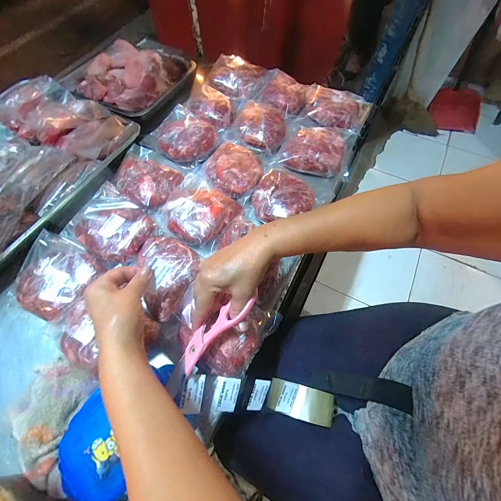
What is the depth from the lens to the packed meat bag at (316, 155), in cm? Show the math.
Opposite edges: (278, 157), (344, 156)
True span parallel to the image plane ≈ 15.0 cm
Apparent span = √((344 - 278)² + (157 - 156)²) = 66 px
Focal length ≈ 250 px
Depth = focal length · true span / apparent span = 250 · 15.0 / 66 = 56.8 cm
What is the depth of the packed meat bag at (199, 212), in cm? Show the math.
Opposite edges: (170, 193), (223, 231)
True span parallel to the image plane ≈ 12.4 cm
Apparent span = √((223 - 170)² + (231 - 193)²) = 65 px
Depth = focal length · true span / apparent span = 250 · 12.4 / 65 = 47.7 cm
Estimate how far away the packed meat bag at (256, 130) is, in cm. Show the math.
Opposite edges: (236, 117), (284, 137)
True span parallel to the image plane ≈ 11.9 cm
Apparent span = √((284 - 236)² + (137 - 117)²) = 52 px
Depth = focal length · true span / apparent span = 250 · 11.9 / 52 = 57.2 cm
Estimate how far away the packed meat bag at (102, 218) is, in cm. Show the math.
Opposite edges: (82, 207), (138, 253)
True span parallel to the image plane ≈ 13.3 cm
Apparent span = √((138 - 82)² + (253 - 207)²) = 72 px
Depth = focal length · true span / apparent span = 250 · 13.3 / 72 = 46.2 cm
